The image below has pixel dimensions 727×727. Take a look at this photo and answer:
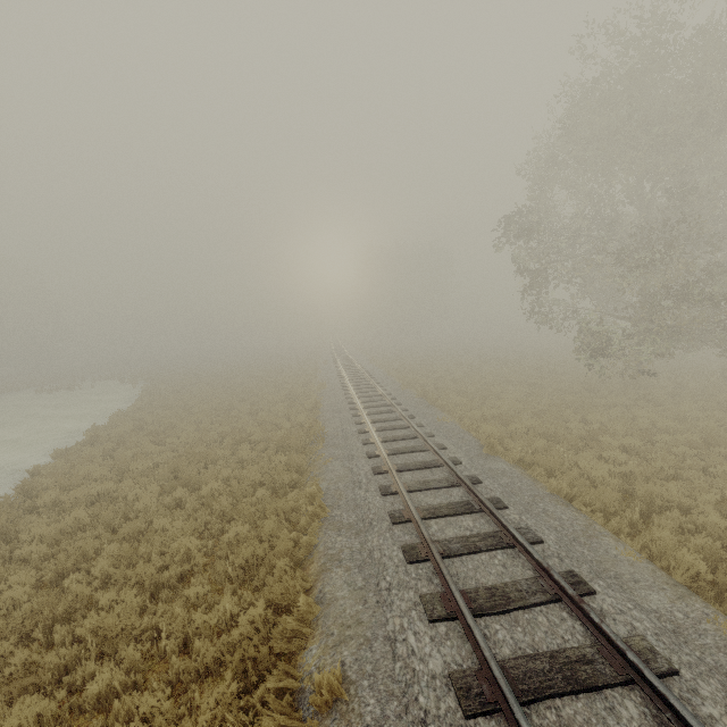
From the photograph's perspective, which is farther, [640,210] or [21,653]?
[640,210]

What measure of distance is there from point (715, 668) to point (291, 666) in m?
5.24

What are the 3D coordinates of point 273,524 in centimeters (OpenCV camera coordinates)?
(-205, 365, 825)

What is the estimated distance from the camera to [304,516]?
8.84 metres

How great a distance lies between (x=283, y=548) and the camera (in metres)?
7.12

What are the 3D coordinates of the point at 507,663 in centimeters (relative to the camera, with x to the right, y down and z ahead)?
(169, 353, 427)

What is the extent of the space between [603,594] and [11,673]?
8.80 metres

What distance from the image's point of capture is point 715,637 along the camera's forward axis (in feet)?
15.2

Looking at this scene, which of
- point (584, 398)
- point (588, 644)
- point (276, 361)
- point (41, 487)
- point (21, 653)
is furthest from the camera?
point (276, 361)

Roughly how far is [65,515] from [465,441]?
11.9 meters

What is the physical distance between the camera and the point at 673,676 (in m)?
4.05

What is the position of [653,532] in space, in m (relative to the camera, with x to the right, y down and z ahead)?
(5.54, 3.22, 6.93)

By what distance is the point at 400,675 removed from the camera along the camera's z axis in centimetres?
443

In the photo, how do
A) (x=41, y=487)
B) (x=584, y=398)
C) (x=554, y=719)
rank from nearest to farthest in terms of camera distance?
(x=554, y=719), (x=41, y=487), (x=584, y=398)

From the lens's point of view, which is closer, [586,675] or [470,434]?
[586,675]

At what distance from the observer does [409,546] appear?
259 inches

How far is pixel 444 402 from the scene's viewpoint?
1825cm

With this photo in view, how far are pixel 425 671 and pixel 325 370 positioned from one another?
2879 cm

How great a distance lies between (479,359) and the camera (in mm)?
33375

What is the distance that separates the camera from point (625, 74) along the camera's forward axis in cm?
1753

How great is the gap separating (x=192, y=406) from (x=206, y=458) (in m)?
11.5

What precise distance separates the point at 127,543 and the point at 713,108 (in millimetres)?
24300
